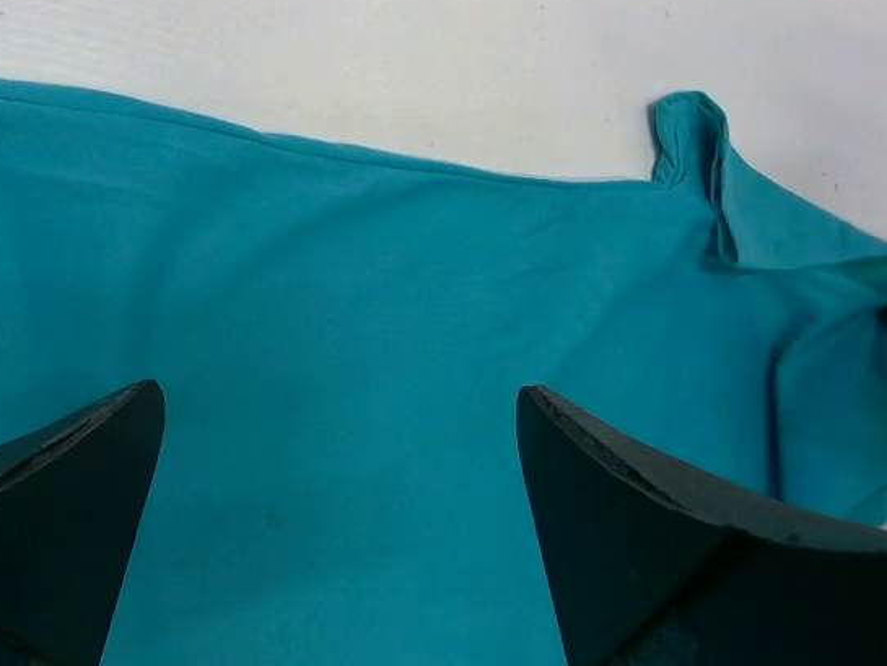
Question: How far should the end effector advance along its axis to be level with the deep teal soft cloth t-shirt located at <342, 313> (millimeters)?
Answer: 87 millimeters

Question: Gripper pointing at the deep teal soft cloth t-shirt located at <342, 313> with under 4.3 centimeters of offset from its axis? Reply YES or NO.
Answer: NO

